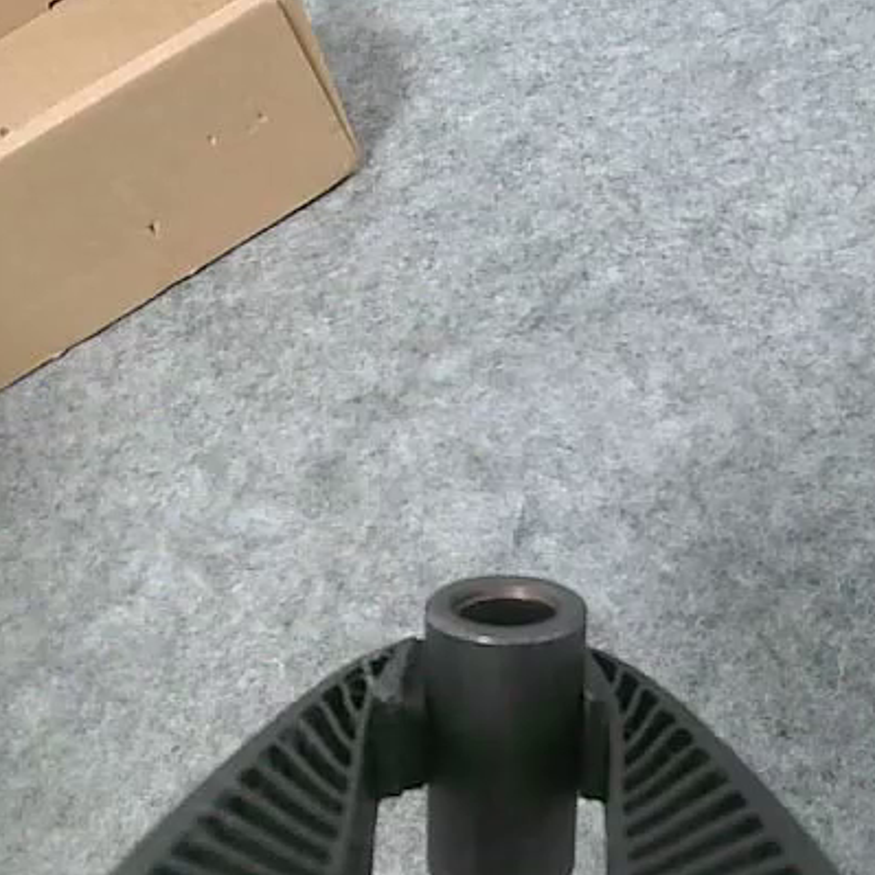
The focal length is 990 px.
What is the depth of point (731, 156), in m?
0.306
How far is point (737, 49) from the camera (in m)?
0.326
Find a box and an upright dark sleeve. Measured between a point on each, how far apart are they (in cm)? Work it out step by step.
Box: at (60, 202), depth ≈ 28.9 cm
Upright dark sleeve: at (501, 751), depth ≈ 12.1 cm
Gap across the image ≈ 18.2 cm
Depth gap = 28.9 - 12.1 = 16.8 cm
Total distance = √(gap across the image² + depth gap²) = √(18.2² + 16.8²) = 24.8 cm
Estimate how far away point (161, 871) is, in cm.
8.8
